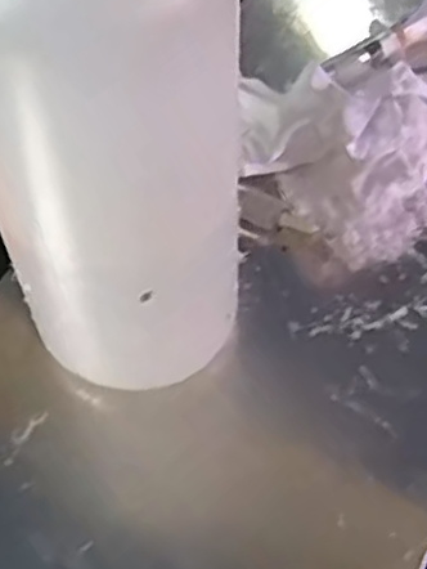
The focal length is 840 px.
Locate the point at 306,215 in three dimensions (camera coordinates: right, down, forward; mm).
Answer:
(49, -36, 439)

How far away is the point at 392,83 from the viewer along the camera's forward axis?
0.43 metres

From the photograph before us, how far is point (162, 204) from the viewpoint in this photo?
10.90 inches

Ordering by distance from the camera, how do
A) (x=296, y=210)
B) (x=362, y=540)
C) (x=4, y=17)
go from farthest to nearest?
(x=296, y=210)
(x=362, y=540)
(x=4, y=17)

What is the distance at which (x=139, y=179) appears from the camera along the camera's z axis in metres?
0.27

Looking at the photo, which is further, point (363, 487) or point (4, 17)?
point (363, 487)

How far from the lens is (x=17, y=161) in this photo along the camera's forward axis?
27.3cm

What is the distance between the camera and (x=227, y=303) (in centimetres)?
37.3

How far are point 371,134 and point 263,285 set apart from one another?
92 millimetres

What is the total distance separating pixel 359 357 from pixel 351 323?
0.02m

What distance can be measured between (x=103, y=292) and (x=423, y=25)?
293mm

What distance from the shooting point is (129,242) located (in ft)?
0.96

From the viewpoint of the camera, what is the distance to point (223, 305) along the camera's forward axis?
0.37 metres

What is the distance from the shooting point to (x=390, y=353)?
0.40 meters

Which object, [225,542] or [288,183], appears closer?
[225,542]

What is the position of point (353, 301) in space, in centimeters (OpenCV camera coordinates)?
(6.9, 0.9, 41.4)

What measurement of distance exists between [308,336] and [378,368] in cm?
3.7

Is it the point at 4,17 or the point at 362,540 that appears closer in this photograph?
the point at 4,17

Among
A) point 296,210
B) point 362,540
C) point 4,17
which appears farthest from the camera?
point 296,210

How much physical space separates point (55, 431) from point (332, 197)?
7.09 inches

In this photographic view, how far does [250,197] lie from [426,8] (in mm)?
177

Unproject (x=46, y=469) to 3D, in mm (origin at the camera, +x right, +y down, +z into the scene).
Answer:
(-70, 79, 373)

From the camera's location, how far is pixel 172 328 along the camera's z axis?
332 mm
